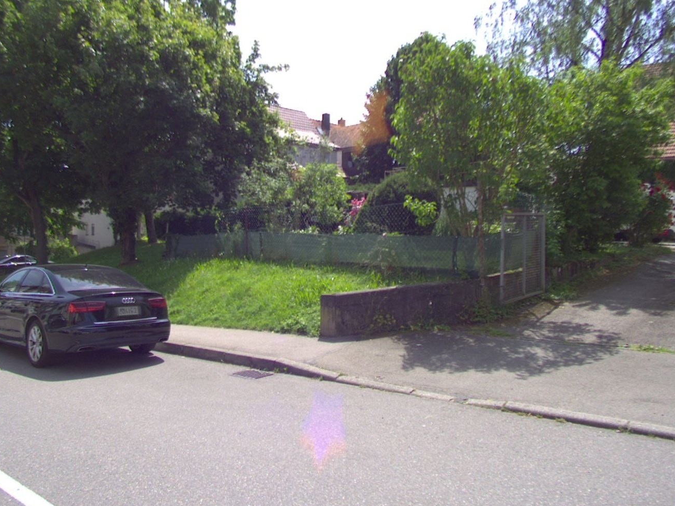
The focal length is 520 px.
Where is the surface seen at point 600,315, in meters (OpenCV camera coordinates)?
(4.16, 0.97, 8.73)

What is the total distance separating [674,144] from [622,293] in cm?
343

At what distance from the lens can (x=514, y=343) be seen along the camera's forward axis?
7427 mm

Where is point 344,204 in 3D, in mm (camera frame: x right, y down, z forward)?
(264, -2056, 22547)

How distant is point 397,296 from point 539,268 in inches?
133

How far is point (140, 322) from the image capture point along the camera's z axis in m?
7.17

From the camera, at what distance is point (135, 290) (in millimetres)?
7763

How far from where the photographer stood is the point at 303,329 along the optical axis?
28.1ft

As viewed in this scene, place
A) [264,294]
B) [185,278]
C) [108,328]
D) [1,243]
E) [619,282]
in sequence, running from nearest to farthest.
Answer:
[108,328] → [264,294] → [619,282] → [185,278] → [1,243]

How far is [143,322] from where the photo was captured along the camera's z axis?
7213 millimetres

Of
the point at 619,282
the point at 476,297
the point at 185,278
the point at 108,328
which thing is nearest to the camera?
the point at 108,328

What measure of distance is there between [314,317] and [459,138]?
3.86 m

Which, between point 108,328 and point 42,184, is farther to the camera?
point 42,184

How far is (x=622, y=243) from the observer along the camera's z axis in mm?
14409

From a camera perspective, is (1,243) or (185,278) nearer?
(185,278)

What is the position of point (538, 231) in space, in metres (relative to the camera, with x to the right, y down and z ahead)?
(3.69, -0.39, 10.04)

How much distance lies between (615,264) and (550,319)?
6.37m

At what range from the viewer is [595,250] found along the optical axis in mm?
14817

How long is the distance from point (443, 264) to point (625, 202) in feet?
24.7

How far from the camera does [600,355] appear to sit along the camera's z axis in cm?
667

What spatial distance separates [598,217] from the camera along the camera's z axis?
12.1 meters

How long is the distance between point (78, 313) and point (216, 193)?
11197mm
